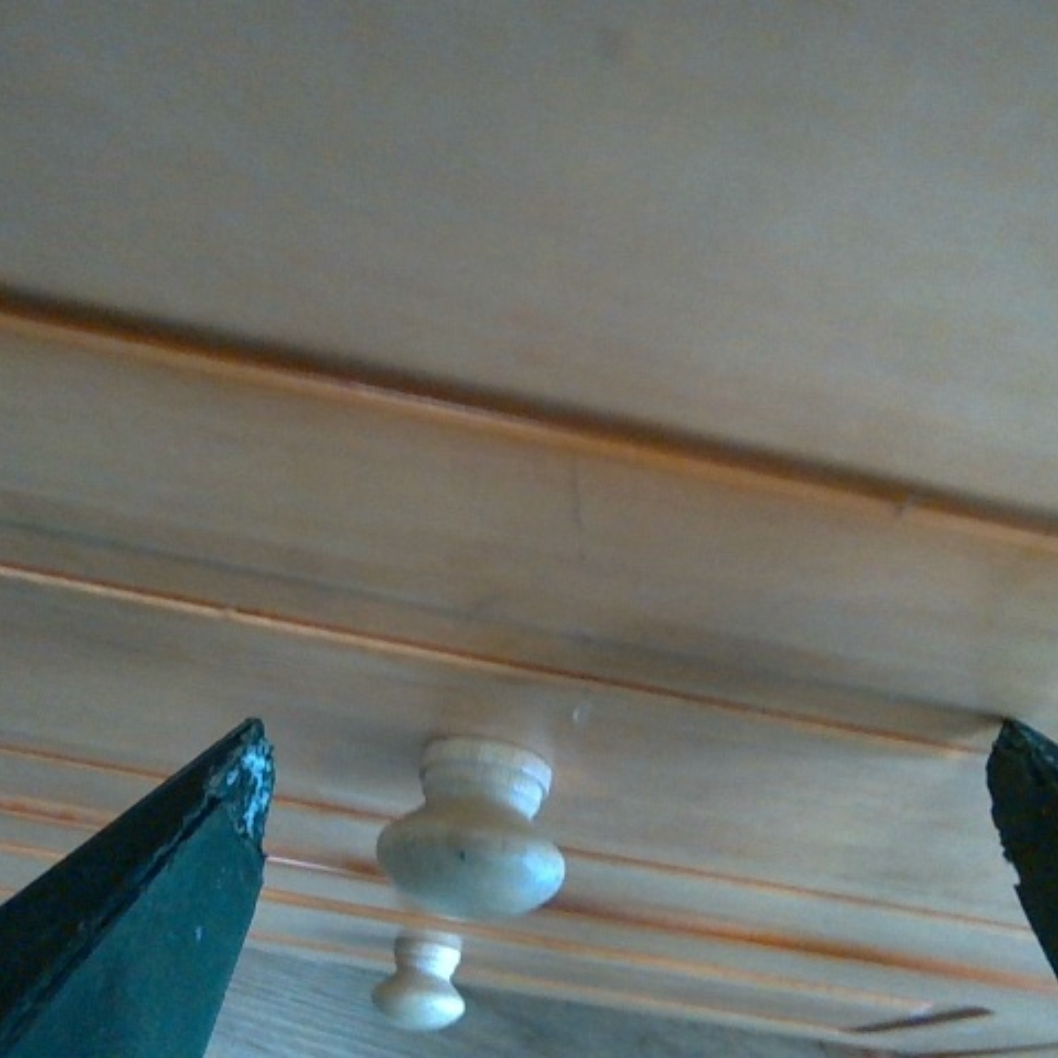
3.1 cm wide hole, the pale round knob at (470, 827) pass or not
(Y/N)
Y.
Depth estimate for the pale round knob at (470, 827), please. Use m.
It's 0.106 m away.
